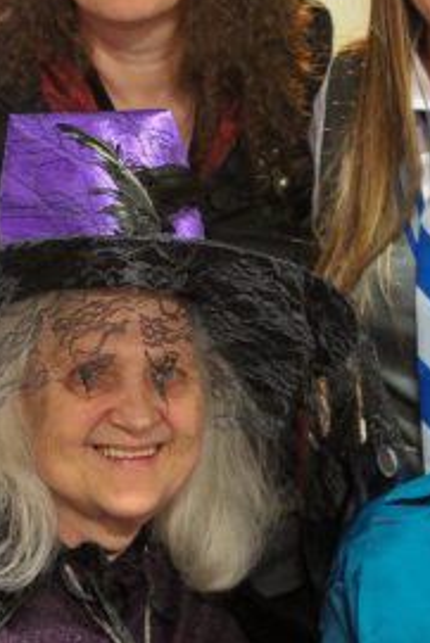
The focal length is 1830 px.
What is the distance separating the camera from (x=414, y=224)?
2202 millimetres

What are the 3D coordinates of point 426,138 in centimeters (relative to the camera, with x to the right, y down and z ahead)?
(26, -22, 224)

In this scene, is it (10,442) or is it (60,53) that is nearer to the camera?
(10,442)

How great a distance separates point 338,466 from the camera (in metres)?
1.97

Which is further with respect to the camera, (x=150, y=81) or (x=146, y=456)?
(x=150, y=81)

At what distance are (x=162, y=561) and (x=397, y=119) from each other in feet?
2.07

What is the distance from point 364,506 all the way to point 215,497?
0.16 meters

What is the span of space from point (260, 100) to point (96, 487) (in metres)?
0.66

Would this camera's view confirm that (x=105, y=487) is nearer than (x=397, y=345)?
Yes

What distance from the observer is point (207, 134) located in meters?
2.29

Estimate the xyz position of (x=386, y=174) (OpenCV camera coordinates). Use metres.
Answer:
(0.21, -0.18, 2.21)

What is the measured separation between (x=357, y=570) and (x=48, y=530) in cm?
31

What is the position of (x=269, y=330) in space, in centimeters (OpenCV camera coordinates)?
(6, 1, 189)

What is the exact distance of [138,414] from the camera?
1837mm

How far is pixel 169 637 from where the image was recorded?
191 centimetres

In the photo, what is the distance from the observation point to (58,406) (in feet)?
6.07

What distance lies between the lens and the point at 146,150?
184 centimetres

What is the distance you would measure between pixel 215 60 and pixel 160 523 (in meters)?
0.64

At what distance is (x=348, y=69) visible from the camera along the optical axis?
2.34 meters

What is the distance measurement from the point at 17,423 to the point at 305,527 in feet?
1.15

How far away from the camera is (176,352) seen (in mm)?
1864
